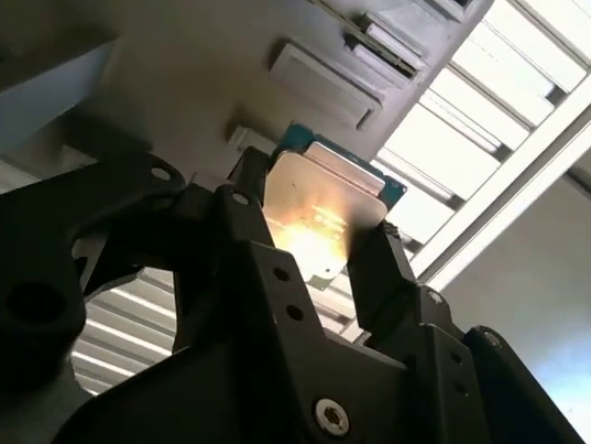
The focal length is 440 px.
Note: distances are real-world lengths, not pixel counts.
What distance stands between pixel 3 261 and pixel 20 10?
0.645 feet

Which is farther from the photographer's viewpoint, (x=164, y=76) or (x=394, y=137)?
(x=394, y=137)

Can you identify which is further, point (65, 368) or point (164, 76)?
point (164, 76)

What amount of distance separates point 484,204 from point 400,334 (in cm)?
19.5

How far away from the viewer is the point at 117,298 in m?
0.310

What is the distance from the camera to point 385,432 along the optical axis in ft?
0.236

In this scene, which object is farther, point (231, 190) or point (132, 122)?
point (132, 122)

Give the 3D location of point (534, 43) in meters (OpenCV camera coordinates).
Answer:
(0.124, -0.092, 0.221)

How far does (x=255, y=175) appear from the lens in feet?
0.429

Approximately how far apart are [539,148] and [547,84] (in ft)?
0.122

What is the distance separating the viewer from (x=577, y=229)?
1.286m

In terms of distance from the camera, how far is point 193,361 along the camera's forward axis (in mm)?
71

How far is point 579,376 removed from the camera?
65.07 inches

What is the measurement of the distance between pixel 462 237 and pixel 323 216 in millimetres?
176

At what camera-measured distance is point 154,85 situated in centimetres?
22.4

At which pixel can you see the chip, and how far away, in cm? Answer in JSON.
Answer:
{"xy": [321, 206], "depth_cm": 14.1}

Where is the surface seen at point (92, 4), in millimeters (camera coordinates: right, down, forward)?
(-95, -102, 204)

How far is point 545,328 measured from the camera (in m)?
1.511
